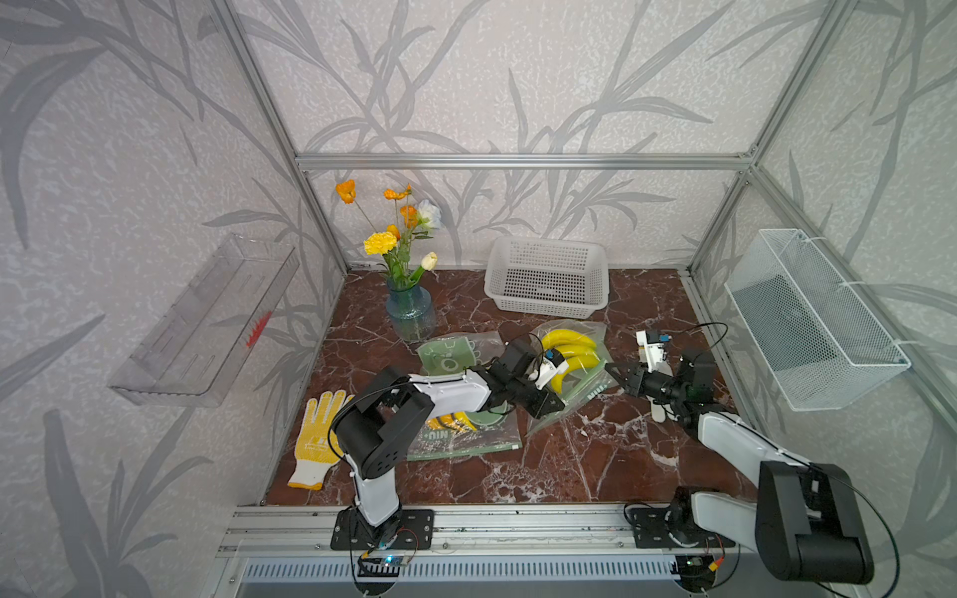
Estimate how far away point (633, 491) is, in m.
0.801
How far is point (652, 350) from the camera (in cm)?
78.9
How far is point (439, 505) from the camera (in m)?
0.795
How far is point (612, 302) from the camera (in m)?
1.156
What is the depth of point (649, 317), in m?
1.120
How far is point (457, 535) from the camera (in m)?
0.746
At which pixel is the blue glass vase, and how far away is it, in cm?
(410, 311), 96.6 cm
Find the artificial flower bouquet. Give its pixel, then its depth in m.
(399, 274), 0.948 m
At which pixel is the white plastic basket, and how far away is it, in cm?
(549, 281), 119.2 cm
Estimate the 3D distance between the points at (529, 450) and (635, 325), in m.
0.488
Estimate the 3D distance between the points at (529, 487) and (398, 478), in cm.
29.3
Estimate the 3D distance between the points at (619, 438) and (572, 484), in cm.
16.3
